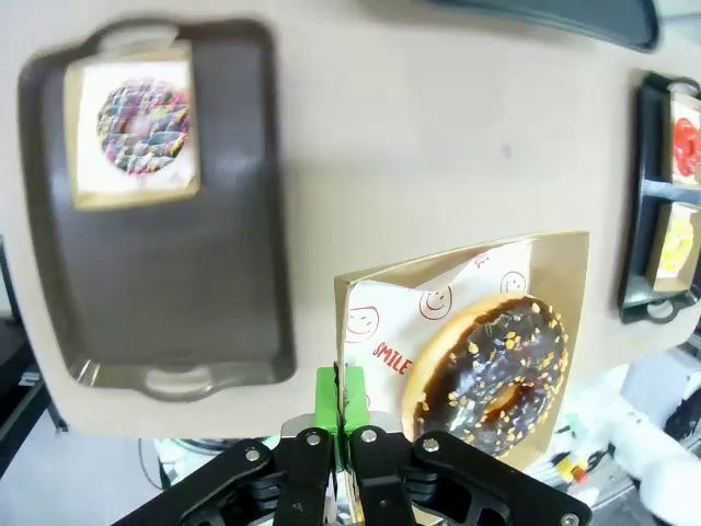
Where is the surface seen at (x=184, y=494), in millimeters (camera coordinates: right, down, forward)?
(-41, 56, 81)

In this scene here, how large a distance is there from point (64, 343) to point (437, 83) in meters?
0.514

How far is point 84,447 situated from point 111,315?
1.513m

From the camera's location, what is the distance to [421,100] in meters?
0.386

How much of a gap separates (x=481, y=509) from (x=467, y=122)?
1.317 ft

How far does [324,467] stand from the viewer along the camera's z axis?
91 millimetres

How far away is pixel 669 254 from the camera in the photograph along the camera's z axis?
18.85 inches

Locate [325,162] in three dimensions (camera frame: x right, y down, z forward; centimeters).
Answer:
(-2.4, -10.6, 39.0)

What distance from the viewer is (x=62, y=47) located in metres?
0.293

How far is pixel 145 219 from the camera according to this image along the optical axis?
0.369 meters

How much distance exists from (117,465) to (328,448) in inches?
73.93

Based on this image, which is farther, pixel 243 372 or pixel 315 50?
pixel 243 372

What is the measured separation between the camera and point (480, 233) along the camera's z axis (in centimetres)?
44.6

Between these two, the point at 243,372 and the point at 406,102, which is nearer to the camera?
the point at 406,102

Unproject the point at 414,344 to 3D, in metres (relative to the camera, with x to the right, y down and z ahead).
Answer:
(0.025, 0.030, 0.151)

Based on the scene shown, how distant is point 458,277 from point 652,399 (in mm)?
2270

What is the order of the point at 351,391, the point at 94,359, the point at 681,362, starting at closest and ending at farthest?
the point at 351,391
the point at 94,359
the point at 681,362

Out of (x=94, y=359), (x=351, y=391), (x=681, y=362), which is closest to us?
(x=351, y=391)

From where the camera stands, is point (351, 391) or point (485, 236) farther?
point (485, 236)

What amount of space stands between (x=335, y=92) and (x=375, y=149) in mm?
71

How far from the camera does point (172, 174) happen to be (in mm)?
338

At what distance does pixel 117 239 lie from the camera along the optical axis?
1.211 ft

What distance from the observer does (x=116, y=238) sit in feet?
1.209
